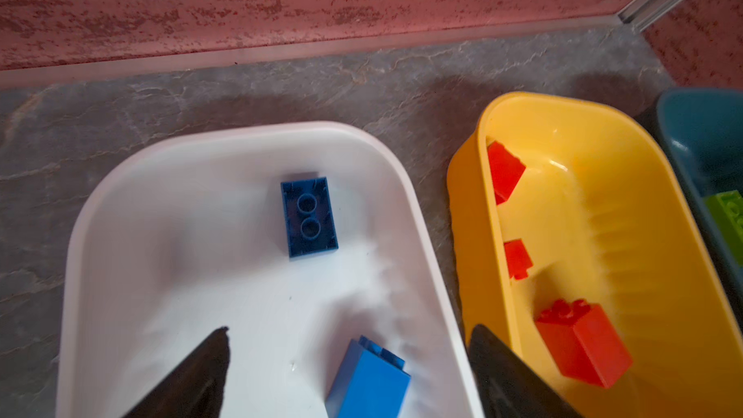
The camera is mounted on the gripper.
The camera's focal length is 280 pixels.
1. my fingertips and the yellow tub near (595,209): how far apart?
~27.1 centimetres
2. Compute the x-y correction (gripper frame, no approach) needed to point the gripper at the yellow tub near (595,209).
right: 22.4 centimetres, down: 4.0 centimetres
